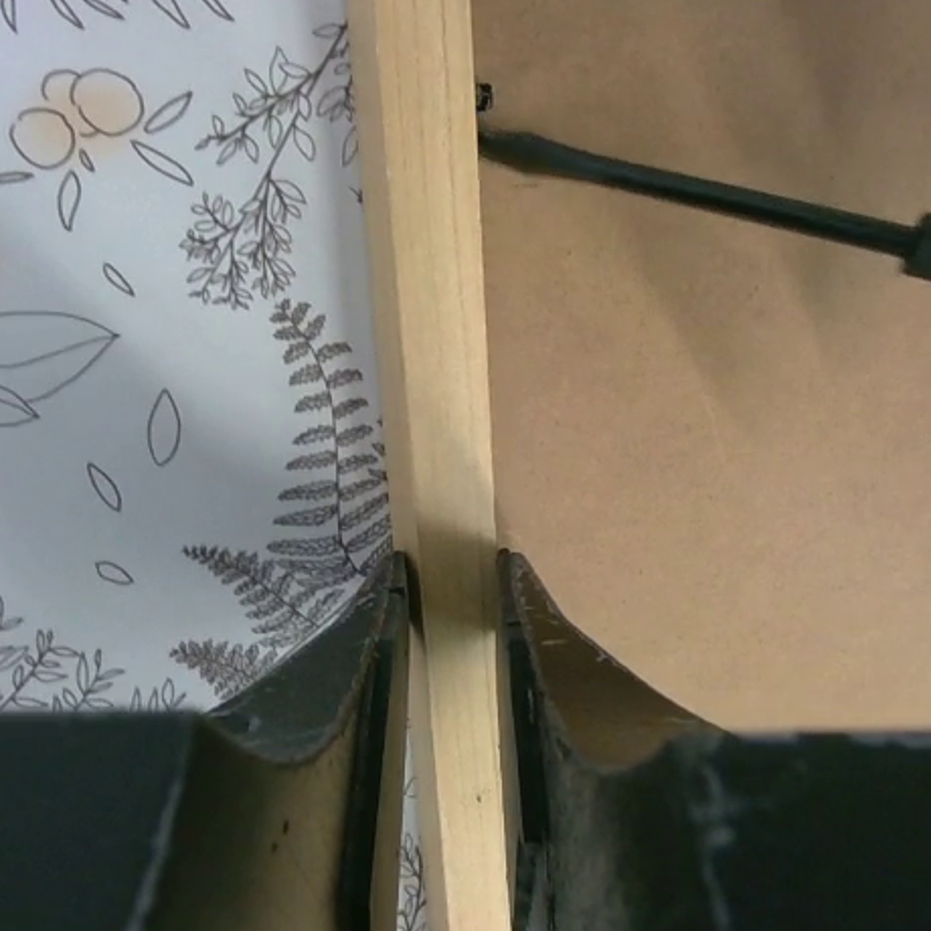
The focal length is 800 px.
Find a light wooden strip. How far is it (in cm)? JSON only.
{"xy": [409, 35], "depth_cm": 11.9}
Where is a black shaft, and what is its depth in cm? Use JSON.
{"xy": [527, 152], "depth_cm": 13.9}
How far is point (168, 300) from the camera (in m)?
0.126
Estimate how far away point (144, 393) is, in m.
0.128
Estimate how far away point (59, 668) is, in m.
0.134
